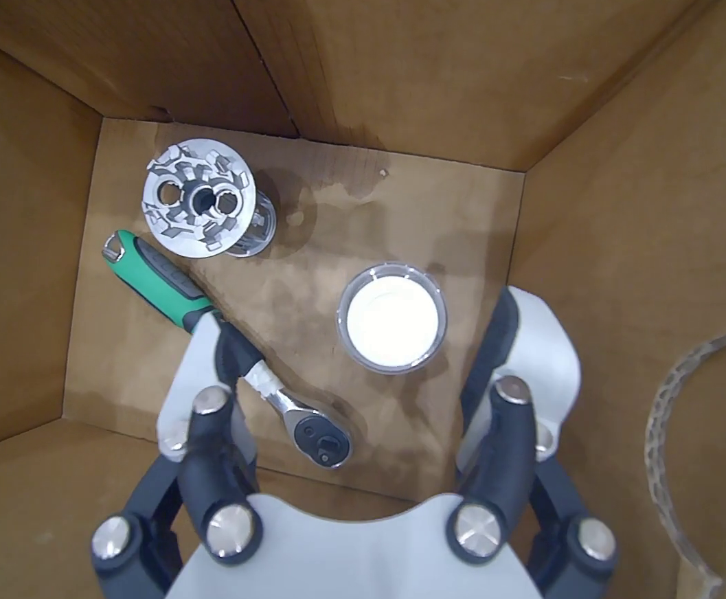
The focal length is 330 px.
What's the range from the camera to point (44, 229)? ~20.0cm
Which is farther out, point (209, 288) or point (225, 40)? point (209, 288)
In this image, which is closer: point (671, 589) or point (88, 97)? point (671, 589)
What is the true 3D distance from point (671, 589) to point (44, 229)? ~31.8cm
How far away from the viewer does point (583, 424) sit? ~10.8cm
